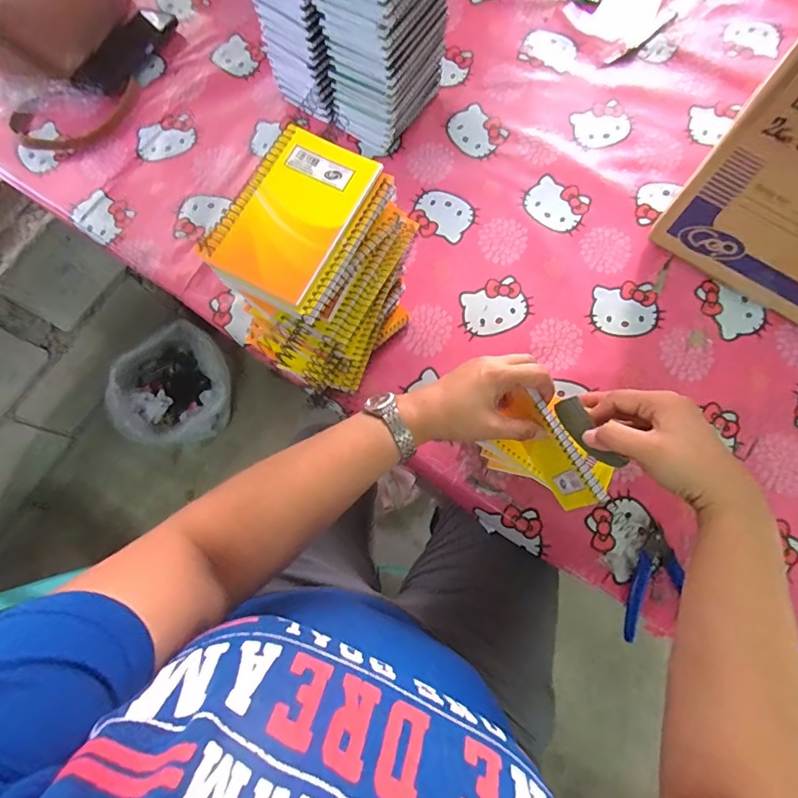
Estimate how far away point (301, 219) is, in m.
0.345
